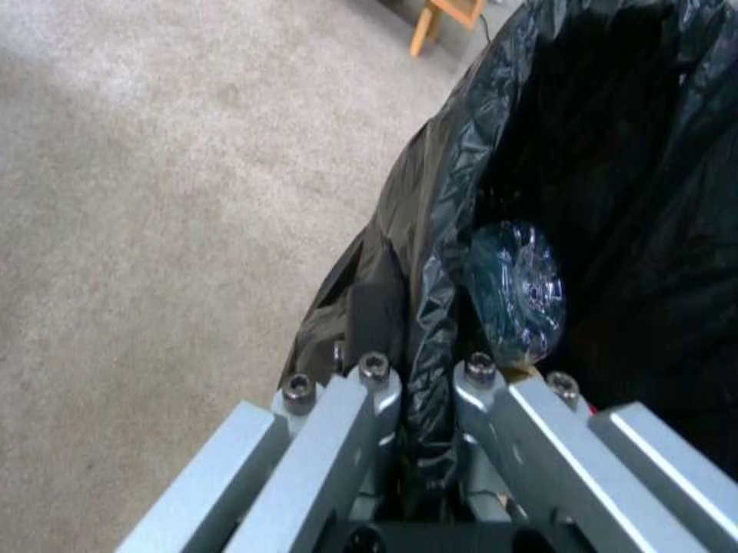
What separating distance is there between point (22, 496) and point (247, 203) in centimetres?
42.8

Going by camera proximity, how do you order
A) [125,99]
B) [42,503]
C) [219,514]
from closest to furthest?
[219,514] → [42,503] → [125,99]

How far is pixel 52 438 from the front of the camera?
424 mm

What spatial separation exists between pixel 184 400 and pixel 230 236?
0.230 meters

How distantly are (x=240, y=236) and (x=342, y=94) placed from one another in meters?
0.470

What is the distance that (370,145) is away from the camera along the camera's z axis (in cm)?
90.7

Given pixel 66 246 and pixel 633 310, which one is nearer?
pixel 633 310

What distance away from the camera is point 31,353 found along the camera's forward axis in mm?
456

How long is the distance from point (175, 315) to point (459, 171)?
536mm

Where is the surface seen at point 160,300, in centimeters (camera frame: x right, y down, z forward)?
(-30.3, 2.6, 54.3)

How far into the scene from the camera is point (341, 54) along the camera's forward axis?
1.072m

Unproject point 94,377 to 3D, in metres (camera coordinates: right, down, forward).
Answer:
(-0.344, 0.095, 0.467)

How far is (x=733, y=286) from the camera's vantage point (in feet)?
0.554

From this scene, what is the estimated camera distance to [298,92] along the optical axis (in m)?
0.910

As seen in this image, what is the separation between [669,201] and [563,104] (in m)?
0.069

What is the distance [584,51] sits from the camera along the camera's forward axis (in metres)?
0.130

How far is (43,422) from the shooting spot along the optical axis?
1.406 ft

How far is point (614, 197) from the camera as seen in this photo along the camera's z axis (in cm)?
18.0

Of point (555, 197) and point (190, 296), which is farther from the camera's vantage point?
point (190, 296)

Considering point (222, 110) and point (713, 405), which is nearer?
point (713, 405)

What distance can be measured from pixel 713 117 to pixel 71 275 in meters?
0.664

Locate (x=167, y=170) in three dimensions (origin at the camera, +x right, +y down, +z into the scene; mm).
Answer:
(-356, -141, 660)

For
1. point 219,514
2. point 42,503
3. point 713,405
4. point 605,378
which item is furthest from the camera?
point 42,503
